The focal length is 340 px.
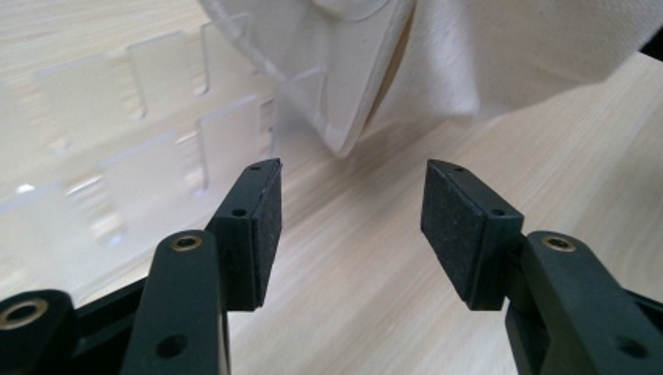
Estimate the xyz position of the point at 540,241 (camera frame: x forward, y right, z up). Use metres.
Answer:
(0.072, 0.045, -0.012)

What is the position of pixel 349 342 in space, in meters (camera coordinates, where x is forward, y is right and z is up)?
(0.155, 0.008, -0.071)

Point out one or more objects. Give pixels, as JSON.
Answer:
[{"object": "clear plastic slotted tray", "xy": [157, 117]}]

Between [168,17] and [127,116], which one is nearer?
[127,116]

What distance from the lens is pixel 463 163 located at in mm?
233

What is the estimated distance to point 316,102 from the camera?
0.585 feet

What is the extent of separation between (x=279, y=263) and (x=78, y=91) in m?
0.126

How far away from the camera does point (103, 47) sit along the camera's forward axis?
0.271 meters

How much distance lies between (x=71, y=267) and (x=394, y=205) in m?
0.161

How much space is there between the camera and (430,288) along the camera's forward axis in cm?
17.5

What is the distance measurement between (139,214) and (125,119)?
6.9cm

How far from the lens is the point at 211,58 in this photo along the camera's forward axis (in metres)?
0.195

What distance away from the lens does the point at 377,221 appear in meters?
0.197

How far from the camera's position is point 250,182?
95mm

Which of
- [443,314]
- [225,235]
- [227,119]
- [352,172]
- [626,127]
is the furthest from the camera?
[626,127]

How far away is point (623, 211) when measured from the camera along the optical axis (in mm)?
221

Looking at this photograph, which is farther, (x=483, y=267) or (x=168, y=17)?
(x=168, y=17)

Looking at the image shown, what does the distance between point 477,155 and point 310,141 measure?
0.122 metres
